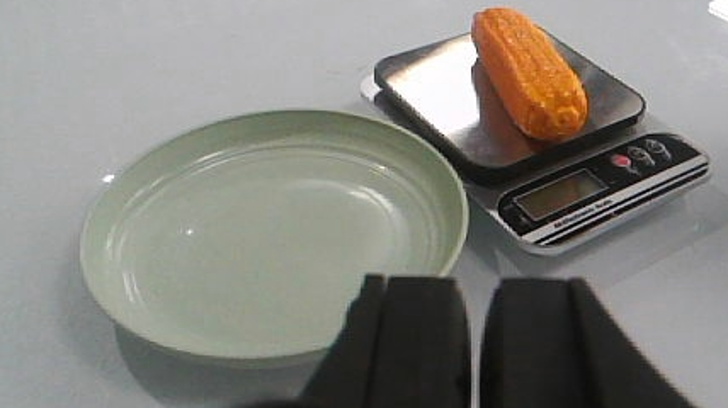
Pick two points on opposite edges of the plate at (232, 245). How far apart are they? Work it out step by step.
True size ≈ 19.3 cm
Edges: (90, 292), (455, 176)
Size in the image = √((455 - 90)² + (292 - 176)²) = 383 px
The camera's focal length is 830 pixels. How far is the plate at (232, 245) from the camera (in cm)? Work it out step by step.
Depth = focal length × true size / size in the image = 830 × 19.3 / 383 = 41.8 cm
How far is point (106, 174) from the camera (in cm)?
50.8
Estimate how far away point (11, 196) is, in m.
0.488
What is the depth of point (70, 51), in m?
0.625
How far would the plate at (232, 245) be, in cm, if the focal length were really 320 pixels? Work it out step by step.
Depth = focal length × true size / size in the image = 320 × 19.3 / 383 = 16.1 cm
